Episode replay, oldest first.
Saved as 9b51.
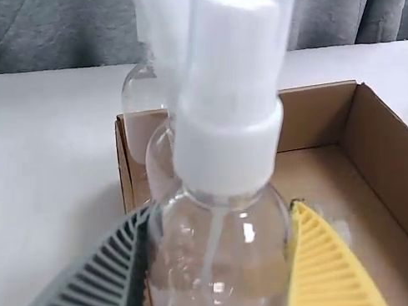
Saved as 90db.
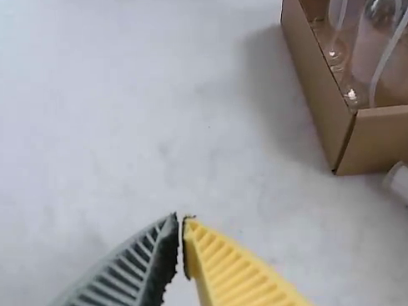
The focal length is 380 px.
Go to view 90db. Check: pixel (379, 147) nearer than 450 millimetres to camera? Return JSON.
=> {"estimate": true}
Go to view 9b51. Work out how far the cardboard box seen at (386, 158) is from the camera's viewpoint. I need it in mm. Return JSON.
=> {"estimate_mm": 290}
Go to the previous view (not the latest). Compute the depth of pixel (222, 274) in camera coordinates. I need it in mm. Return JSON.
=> {"estimate_mm": 105}
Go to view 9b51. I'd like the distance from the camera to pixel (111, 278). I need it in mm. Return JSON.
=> {"estimate_mm": 98}
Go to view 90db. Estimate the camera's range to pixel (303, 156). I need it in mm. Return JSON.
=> {"estimate_mm": 284}
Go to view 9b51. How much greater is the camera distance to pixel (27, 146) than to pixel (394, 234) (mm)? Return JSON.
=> {"estimate_mm": 77}
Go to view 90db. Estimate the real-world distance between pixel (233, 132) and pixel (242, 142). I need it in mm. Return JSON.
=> {"estimate_mm": 13}
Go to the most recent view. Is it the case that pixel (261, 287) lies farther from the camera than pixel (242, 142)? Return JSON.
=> {"estimate": false}
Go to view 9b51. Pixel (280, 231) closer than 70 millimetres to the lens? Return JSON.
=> {"estimate": false}
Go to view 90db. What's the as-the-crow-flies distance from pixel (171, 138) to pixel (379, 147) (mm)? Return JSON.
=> {"estimate_mm": 153}
